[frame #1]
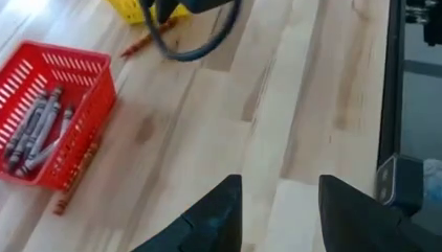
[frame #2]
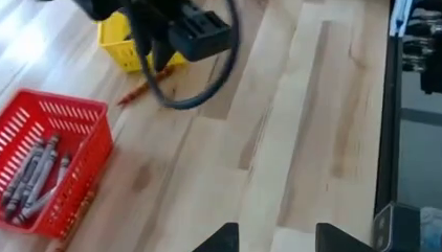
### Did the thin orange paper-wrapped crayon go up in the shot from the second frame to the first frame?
yes

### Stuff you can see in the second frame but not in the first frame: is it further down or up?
up

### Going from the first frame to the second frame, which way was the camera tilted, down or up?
up

